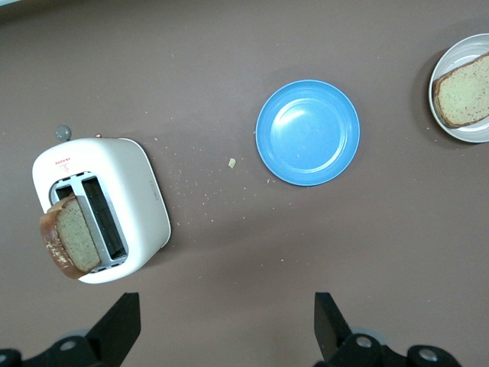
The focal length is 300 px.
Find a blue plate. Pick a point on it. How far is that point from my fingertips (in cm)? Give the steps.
Where the fingertips would meet: pixel (228, 298), depth ≈ 16.4 cm
Blue plate: pixel (308, 125), depth ≈ 57.4 cm
Forward = object depth − fingertip depth = 57.4 − 16.4 = 41.0 cm
Right of the fingertips ≈ 12.9 cm
Down from the fingertips ≈ -18.0 cm
Total distance = √(forward² + right² + down²) = √(41.0² + 12.9² + (-18.0)²) = 46.6 cm
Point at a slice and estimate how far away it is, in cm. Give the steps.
Position in the image: (65, 231)
Edges: (54, 205), (82, 275)
Size in the image = √((82 − 54)² + (275 − 205)²) = 75 px
Physical size ≈ 10.2 cm
Depth = focal length × physical size / size in the image = 300 × 10.2 / 75 = 40.8 cm
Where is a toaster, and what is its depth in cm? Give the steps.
Position in the image: (108, 171)
Edges: (79, 138), (128, 274)
Size in the image = √((128 − 79)² + (274 − 138)²) = 145 px
Physical size ≈ 21.6 cm
Depth = focal length × physical size / size in the image = 300 × 21.6 / 145 = 44.7 cm
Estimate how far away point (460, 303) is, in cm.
62.5
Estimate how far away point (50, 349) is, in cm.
10.2
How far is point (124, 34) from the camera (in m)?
0.56
